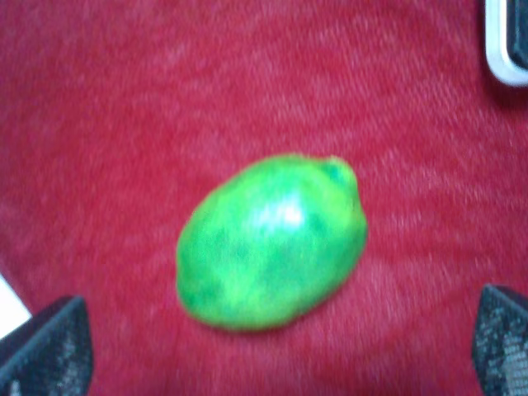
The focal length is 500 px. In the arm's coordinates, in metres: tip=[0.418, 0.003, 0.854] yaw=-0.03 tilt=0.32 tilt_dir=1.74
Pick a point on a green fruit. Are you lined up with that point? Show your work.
Green fruit: pixel (275, 238)
Spot straight below the gripper: (278, 268)
Offset right in the image ~ -0.001 m
Offset up in the image ~ 0.011 m
Image right, in the arm's axes = (cos(yaw), sin(yaw)) = (cos(-0.03), sin(-0.03)) = (1.000, -0.030)
Image up, in the arm's axes = (-sin(yaw), cos(yaw)) = (0.030, 1.000)
Move = offset right * image right + offset up * image up = -0.001 * (1.000, -0.030) + 0.011 * (0.030, 1.000) = (-0.001, 0.011) m
Target = tip + move = (0.418, 0.003) + (-0.001, 0.011) = (0.417, 0.014) m
Distance to move = sqrt((-0.001)**2 + 0.011**2) = 0.011 m
Lined up (within 0.02 m)? 0.011 < 0.02, so yes
